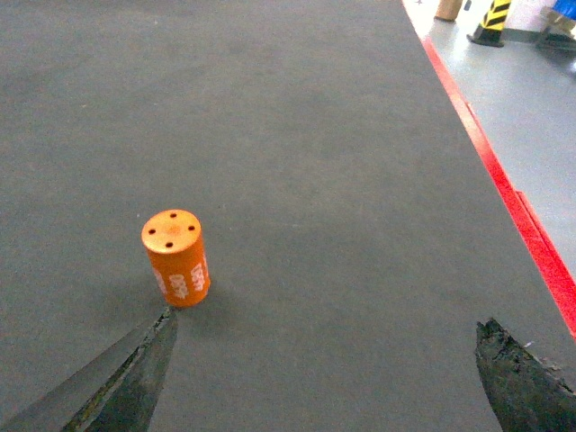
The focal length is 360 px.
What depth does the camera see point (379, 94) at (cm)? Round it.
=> 68 centimeters.
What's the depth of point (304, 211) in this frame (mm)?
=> 422 millimeters.
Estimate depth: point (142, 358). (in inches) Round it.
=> 3 inches.
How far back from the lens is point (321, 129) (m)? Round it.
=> 0.56 meters.
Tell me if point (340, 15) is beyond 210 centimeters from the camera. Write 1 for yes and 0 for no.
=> 0
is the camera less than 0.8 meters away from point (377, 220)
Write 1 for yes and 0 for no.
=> 1
